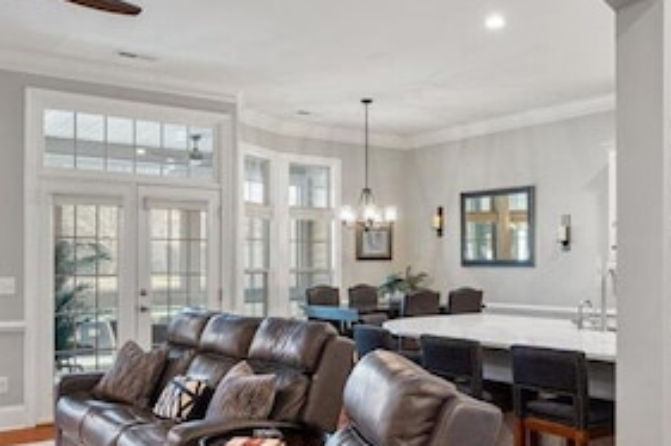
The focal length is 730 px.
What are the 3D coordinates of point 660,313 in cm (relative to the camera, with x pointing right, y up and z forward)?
(129, -36, 281)

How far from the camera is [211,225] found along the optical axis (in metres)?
7.21

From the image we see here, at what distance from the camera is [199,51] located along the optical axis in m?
6.15

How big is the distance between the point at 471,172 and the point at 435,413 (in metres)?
7.21

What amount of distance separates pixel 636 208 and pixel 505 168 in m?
5.72

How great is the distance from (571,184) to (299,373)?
4941 millimetres

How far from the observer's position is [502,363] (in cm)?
433

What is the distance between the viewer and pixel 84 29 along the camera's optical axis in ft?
18.6

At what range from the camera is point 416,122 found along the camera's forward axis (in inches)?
355

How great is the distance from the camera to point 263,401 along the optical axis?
3.63m

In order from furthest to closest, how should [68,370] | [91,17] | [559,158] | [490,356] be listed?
[559,158] > [68,370] > [91,17] > [490,356]

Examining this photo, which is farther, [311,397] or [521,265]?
[521,265]

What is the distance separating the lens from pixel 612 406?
11.6ft

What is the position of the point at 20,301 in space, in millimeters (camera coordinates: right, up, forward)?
(-2615, -671, 6264)

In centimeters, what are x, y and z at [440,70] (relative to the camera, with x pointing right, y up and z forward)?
(97, 138, 666)

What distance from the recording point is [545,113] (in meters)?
8.03

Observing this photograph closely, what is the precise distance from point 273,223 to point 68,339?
3042mm

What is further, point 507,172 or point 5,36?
point 507,172

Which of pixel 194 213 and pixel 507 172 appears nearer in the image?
pixel 194 213

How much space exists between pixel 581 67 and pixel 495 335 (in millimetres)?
3174

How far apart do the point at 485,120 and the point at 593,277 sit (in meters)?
2.36

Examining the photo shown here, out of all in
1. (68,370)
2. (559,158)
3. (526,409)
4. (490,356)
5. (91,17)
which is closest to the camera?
(526,409)

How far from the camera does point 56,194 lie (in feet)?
21.3
